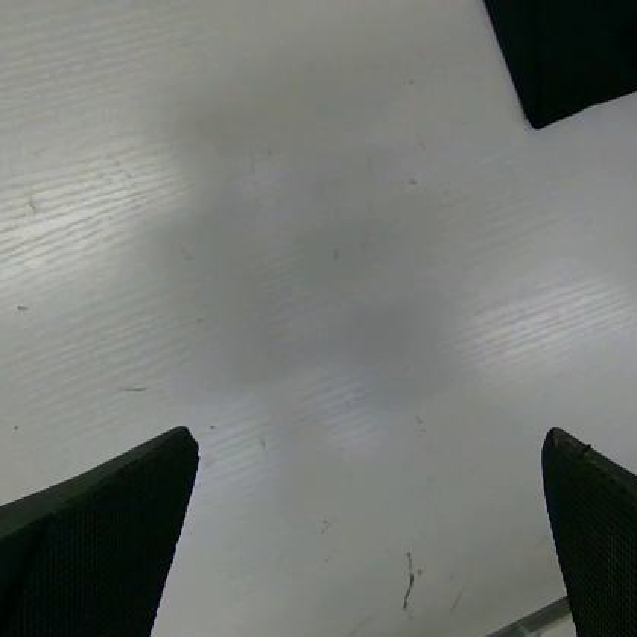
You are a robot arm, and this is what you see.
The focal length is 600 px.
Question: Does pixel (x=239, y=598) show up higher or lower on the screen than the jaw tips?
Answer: lower

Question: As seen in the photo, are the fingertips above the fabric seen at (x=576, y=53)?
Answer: no

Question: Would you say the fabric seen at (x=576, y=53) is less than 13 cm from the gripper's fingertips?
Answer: no

